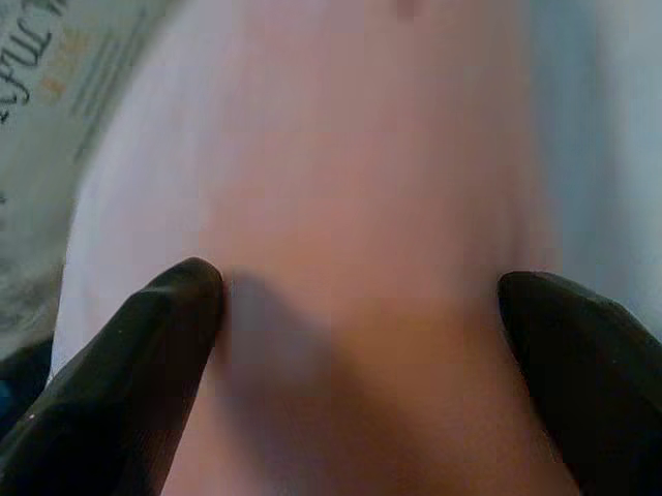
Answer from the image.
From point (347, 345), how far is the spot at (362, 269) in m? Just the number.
0.017
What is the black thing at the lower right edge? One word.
Gripper
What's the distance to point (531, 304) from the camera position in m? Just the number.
0.085
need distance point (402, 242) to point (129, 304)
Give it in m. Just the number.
0.057
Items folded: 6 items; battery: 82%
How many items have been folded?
6 items
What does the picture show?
A blurry close-up of a large pinkish, pale surface between two black gripper fingers, with a greyish printed material at the upper left.
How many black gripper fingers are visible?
Two
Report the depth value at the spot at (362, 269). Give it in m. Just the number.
0.097
